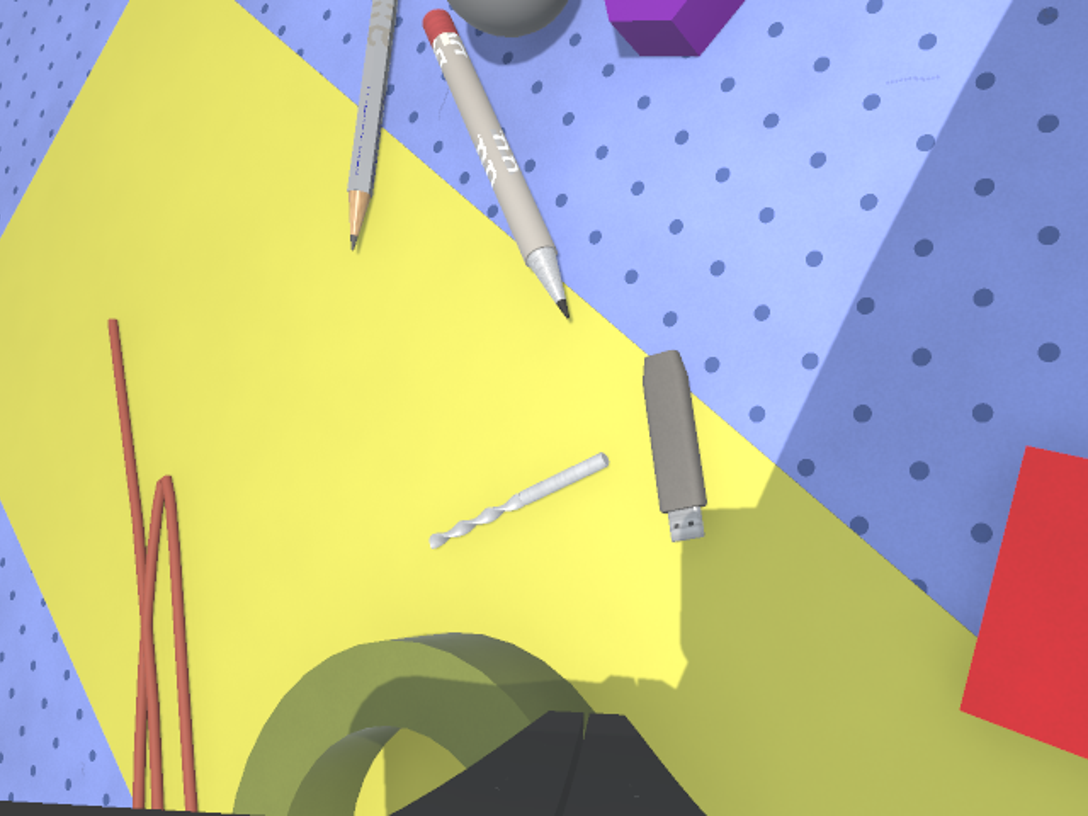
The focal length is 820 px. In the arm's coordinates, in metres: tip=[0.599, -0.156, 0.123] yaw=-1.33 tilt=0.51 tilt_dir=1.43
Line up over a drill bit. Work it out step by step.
Drill bit: pixel (526, 497)
Where the gripper would land: (718, 692)
Error right in the image ≈ -0.054 m
Error up in the image ≈ 0.042 m
Image right, in the arm's axes = (cos(yaw), sin(yaw)) = (cos(-1.33), sin(-1.33)) = (0.238, -0.971)
Image up, in the arm's axes = (-sin(yaw), cos(yaw)) = (0.971, 0.238)
Move = error right × image right + error up × image up = -0.054 × (0.238, -0.971) + 0.042 × (0.971, 0.238) = (0.028, 0.062) m
Target = tip + move = (0.599, -0.156) + (0.028, 0.062) = (0.627, -0.094) m
Distance to move = √(0.028² + 0.062²) = 0.068 m
Lined up already (within 0.02 m)? 0.068 ≥ 0.02, so no
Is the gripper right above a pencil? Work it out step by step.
Pencil: pixel (369, 113)
Where the gripper would land: (718, 692)
Error right in the image ≈ -0.124 m
Error up in the image ≈ 0.162 m
Image right, in the arm's axes = (cos(yaw), sin(yaw)) = (cos(-1.33), sin(-1.33)) = (0.238, -0.971)
Image up, in the arm's axes = (-sin(yaw), cos(yaw)) = (0.971, 0.238)
Move = error right × image right + error up × image up = -0.124 × (0.238, -0.971) + 0.162 × (0.971, 0.238) = (0.128, 0.159) m
Target = tip + move = (0.599, -0.156) + (0.128, 0.159) = (0.727, 0.003) m
Distance to move = √(0.128² + 0.159²) = 0.204 m
Lined up (within 0.02 m)? 0.204 ≥ 0.02, so no
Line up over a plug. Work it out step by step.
Plug: pixel (674, 444)
Where the gripper would land: (718, 692)
Error right in the image ≈ -0.011 m
Error up in the image ≈ 0.055 m
Image right, in the arm's axes = (cos(yaw), sin(yaw)) = (cos(-1.33), sin(-1.33)) = (0.238, -0.971)
Image up, in the arm's axes = (-sin(yaw), cos(yaw)) = (0.971, 0.238)
Move = error right × image right + error up × image up = -0.011 × (0.238, -0.971) + 0.055 × (0.971, 0.238) = (0.051, 0.024) m
Target = tip + move = (0.599, -0.156) + (0.051, 0.024) = (0.650, -0.132) m
Distance to move = √(0.051² + 0.024²) = 0.056 m
Lined up already (within 0.02 m)? 0.056 ≥ 0.02, so no
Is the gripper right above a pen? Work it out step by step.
Pen: pixel (495, 155)
Where the gripper would land: (718, 692)
Error right in the image ≈ -0.068 m
Error up in the image ≈ 0.136 m
Image right, in the arm's axes = (cos(yaw), sin(yaw)) = (cos(-1.33), sin(-1.33)) = (0.238, -0.971)
Image up, in the arm's axes = (-sin(yaw), cos(yaw)) = (0.971, 0.238)
Move = error right × image right + error up × image up = -0.068 × (0.238, -0.971) + 0.136 × (0.971, 0.238) = (0.116, 0.098) m
Target = tip + move = (0.599, -0.156) + (0.116, 0.098) = (0.715, -0.058) m
Distance to move = √(0.116² + 0.098²) = 0.152 m
Lined up (within 0.02 m)? 0.152 ≥ 0.02, so no
